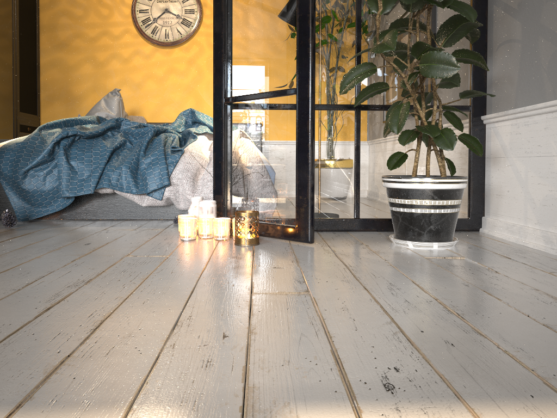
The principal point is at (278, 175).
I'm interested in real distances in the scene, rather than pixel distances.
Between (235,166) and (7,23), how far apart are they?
3266mm

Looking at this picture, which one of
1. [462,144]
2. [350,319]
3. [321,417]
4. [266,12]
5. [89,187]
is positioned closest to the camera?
[321,417]

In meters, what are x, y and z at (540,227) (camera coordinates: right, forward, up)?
(1.09, 2.00, -0.21)

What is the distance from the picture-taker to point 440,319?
3.51 feet

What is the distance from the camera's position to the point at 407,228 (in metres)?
2.01

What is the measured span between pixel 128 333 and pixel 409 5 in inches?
67.3

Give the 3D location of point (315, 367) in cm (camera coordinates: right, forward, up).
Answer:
(6, 81, -32)

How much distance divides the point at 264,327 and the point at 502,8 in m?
2.05

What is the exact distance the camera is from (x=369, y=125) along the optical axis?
8.10 feet

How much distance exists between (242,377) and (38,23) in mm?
5156

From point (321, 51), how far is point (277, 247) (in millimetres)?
1059

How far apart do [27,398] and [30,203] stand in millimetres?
2409

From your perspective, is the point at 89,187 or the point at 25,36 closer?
the point at 89,187

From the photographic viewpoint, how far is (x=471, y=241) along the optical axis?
2.17 metres

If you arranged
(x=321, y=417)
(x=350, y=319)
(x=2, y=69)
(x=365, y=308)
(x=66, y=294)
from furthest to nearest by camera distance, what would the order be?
(x=2, y=69) > (x=66, y=294) > (x=365, y=308) > (x=350, y=319) > (x=321, y=417)

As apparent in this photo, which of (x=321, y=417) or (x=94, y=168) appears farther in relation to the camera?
(x=94, y=168)

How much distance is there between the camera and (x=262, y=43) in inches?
87.2

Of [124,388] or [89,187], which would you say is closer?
[124,388]

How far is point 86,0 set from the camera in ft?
16.4

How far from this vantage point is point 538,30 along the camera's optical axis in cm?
202

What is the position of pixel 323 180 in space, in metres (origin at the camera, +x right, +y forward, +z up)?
(0.23, 2.47, -0.02)

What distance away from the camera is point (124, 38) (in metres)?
5.02

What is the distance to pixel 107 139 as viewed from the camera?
9.85 ft
